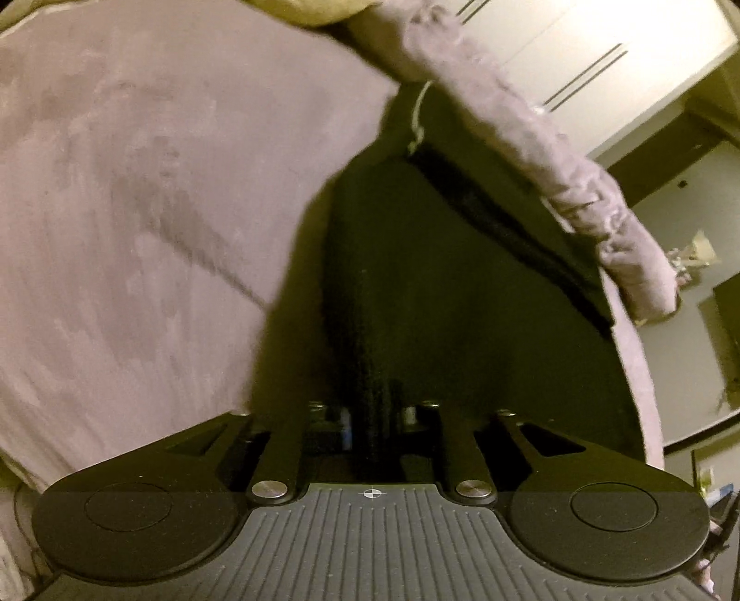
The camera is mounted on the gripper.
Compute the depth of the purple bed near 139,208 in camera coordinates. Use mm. 164 mm
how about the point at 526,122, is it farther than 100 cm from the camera nope
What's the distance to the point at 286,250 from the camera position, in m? 0.217 m
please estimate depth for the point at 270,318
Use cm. 19.2 cm
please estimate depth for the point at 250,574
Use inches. 1.5 in
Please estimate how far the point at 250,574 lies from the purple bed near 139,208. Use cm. 19.7 cm
